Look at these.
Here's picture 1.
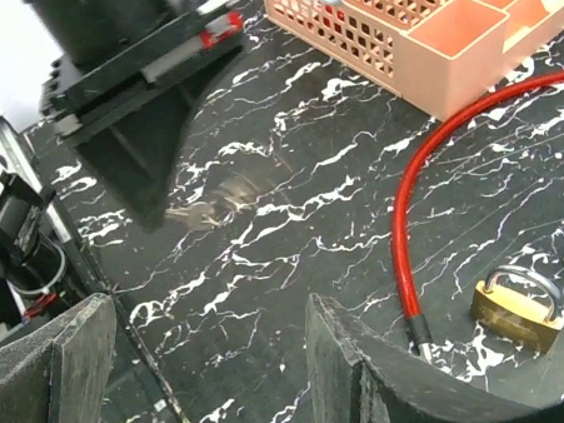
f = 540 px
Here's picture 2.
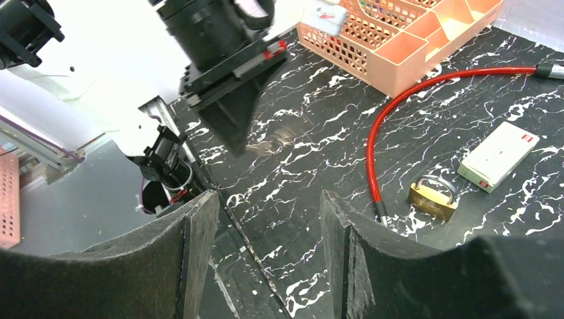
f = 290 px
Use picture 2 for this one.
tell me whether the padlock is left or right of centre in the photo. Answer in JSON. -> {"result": "right"}
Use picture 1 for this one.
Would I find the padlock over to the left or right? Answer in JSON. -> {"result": "right"}
